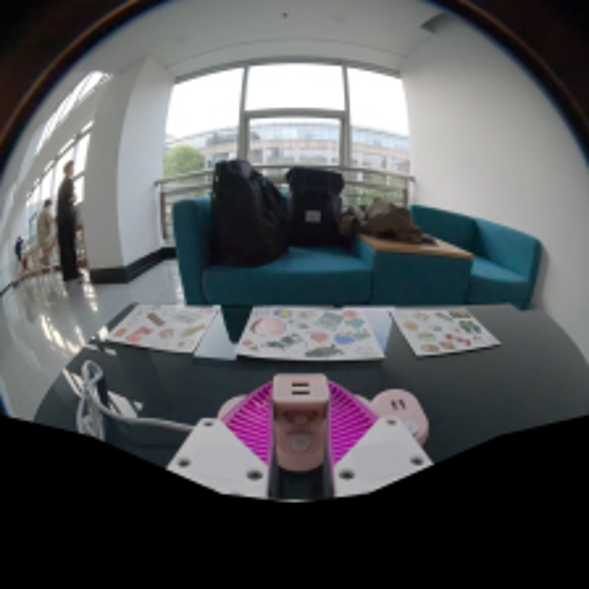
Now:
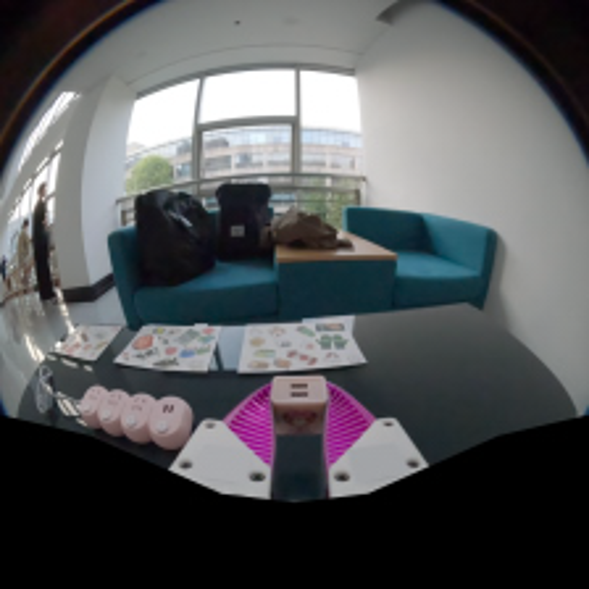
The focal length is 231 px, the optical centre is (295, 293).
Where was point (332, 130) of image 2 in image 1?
[380, 128]
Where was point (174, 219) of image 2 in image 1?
[259, 194]
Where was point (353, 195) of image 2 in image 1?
[401, 194]
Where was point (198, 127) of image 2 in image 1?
[245, 114]
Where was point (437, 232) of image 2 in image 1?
[490, 237]
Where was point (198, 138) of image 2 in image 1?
[245, 125]
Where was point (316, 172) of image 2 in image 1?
[366, 168]
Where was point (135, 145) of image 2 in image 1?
[175, 129]
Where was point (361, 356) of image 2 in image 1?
[492, 337]
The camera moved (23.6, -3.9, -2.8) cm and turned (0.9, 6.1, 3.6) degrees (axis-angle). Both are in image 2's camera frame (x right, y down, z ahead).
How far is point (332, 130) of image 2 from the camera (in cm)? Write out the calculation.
In image 1: (380, 128)
Lens distortion: too large to triangulate
Depth ≈ 232.6 cm
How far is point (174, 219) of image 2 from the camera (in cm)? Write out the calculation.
In image 1: (259, 194)
Lens distortion: too large to triangulate
Depth ≈ 76.4 cm
